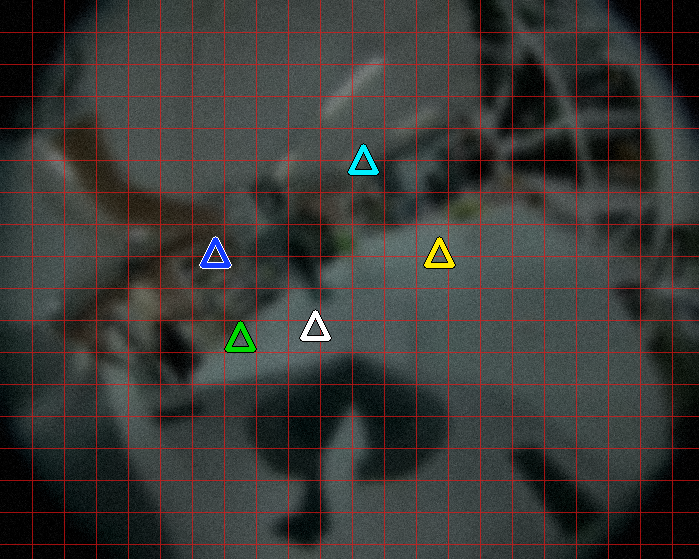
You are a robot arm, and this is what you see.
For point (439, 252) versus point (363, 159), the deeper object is point (363, 159).
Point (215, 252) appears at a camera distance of 321.9 cm.
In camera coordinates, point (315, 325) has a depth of 25.7 cm.
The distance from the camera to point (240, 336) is 35.5 cm.
